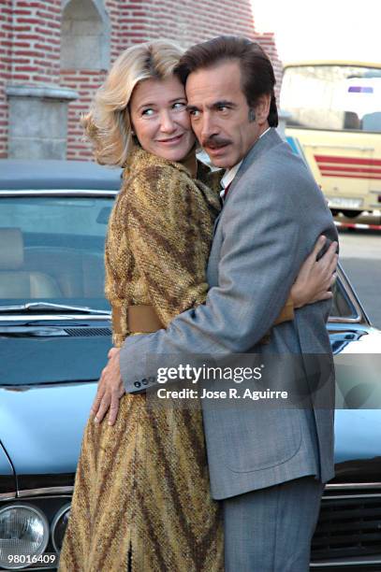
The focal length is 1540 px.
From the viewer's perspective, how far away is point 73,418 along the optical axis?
4111 millimetres

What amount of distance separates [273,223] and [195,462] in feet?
1.66

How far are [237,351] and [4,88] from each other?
16.6m

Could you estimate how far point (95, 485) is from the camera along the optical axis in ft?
10.4

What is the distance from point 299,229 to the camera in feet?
9.69

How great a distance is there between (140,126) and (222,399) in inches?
25.7

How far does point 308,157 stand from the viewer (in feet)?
80.1

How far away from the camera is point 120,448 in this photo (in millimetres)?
3064

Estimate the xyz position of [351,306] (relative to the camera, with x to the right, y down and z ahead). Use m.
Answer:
(0.62, 0.08, 5.93)

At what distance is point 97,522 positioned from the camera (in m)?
3.11

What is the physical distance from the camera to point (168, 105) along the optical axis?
3.28 m

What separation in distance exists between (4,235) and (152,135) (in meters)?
2.32

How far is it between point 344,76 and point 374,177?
2.23 m

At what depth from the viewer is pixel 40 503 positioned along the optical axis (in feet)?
12.7

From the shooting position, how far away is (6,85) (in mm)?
19233

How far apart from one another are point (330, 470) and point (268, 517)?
0.16m

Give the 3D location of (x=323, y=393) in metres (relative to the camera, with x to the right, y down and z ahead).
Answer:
(0.26, 0.22, 3.07)

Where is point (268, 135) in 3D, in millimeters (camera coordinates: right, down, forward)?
(157, -303, 3108)
